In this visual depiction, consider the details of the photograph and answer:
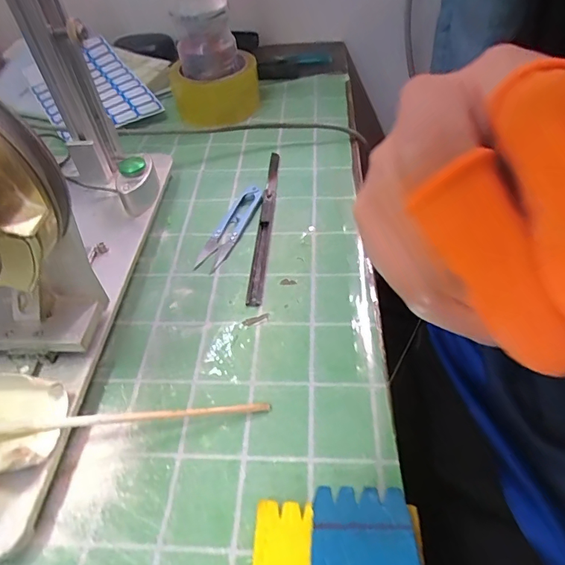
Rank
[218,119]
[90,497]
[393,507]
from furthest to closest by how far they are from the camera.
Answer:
[218,119] → [90,497] → [393,507]

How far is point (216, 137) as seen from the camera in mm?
473

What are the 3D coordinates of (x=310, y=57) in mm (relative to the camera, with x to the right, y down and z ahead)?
(37, -294, 580)

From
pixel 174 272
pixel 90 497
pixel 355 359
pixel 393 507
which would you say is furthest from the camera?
pixel 174 272

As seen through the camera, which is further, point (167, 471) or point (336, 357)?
point (336, 357)

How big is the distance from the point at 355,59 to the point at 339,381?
1.775 ft

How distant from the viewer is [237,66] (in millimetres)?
495

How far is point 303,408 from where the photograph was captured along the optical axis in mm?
278

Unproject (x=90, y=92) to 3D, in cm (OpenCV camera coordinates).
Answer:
(-16.8, -16.6, 39.1)

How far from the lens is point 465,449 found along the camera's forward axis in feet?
1.067

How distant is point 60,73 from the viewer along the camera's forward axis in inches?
14.35

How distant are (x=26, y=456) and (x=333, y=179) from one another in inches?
12.93

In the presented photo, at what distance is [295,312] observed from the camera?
1.073 feet

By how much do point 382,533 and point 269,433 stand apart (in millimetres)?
85

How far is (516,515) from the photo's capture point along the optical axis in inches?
11.23

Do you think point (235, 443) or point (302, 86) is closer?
point (235, 443)

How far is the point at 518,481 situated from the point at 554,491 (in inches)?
0.86

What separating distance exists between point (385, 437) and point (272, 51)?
541 mm

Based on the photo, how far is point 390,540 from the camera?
8.13 inches

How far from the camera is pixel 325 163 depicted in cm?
44.7

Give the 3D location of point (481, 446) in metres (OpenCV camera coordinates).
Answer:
(0.144, 0.119, 0.323)

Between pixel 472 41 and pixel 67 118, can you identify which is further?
pixel 472 41

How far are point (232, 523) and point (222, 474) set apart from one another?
1.06 inches
